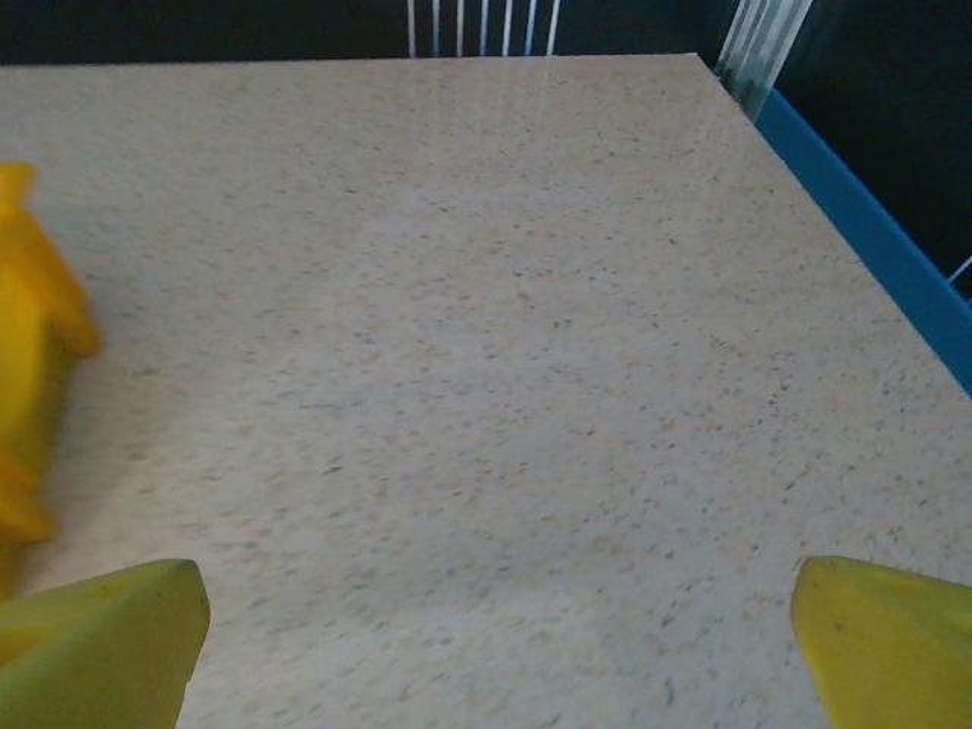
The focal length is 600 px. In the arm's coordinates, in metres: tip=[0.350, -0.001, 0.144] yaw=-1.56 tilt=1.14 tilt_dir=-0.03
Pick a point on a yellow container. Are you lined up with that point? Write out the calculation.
Yellow container: pixel (49, 330)
Going straight down, the gripper lands at: (464, 724)
Gap right in the picture ≈ -0.178 m
Gap up in the picture ≈ 0.137 m
Picture right, in the arm's axes = (cos(yaw), sin(yaw)) = (cos(-1.56), sin(-1.56)) = (0.011, -1.000)
Picture up, in the arm's axes = (-sin(yaw), cos(yaw)) = (1.000, 0.011)
Move = gap right × picture right + gap up × picture up = -0.178 × (0.011, -1.000) + 0.137 × (1.000, 0.011) = (0.135, 0.180) m
Target = tip + move = (0.350, -0.001) + (0.135, 0.180) = (0.485, 0.179) m
Length of the move = √(0.135² + 0.180²) = 0.225 m
Lined up (within 0.02 m)? 0.225 ≥ 0.02, so no
